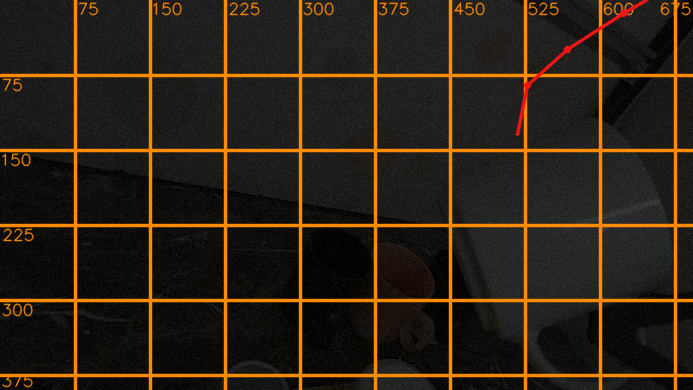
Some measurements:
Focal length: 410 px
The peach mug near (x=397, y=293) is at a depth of 0.474 meters.
